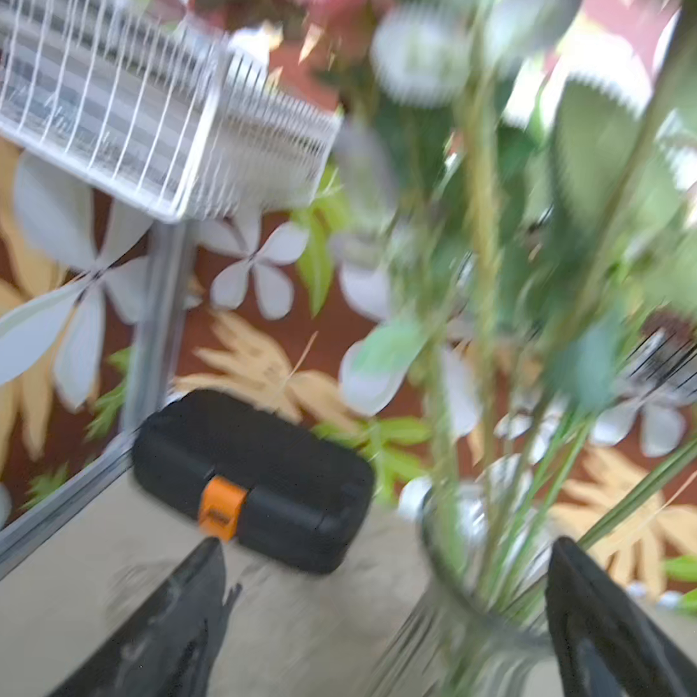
Suppose a sheet of paper hides the photo's right half. Would most of the orange latch at pixel (223, 496) be hidden?
Answer: no
Which gripper side, left or right, should face away from the orange latch at pixel (223, 496) for a sideways push, as the camera sees it?
Answer: right
